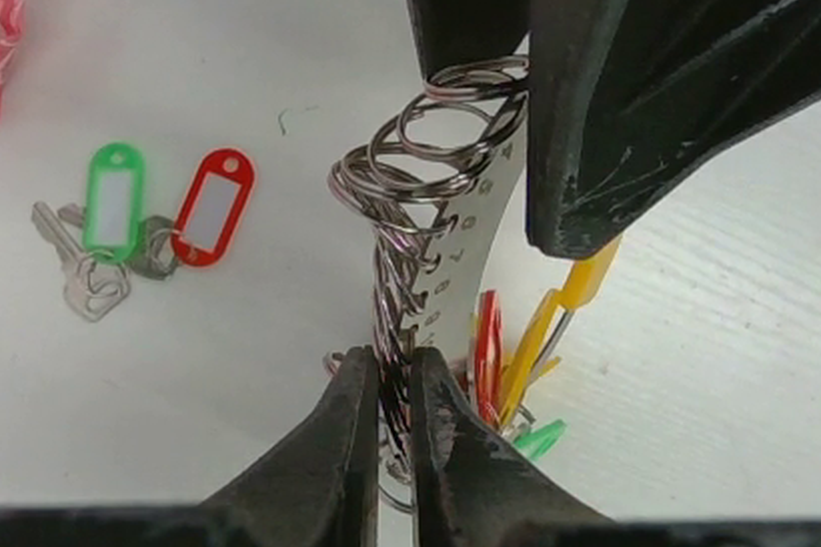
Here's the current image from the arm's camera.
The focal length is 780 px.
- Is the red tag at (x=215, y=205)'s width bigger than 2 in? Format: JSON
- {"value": false}
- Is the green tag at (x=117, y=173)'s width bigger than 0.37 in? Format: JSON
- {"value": true}
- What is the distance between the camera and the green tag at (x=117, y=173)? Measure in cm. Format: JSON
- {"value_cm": 30.9}
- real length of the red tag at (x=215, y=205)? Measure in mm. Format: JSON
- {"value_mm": 49}
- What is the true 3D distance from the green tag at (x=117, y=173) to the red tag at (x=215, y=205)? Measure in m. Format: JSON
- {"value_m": 0.041}
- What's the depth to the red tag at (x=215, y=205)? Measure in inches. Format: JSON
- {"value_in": 12.2}
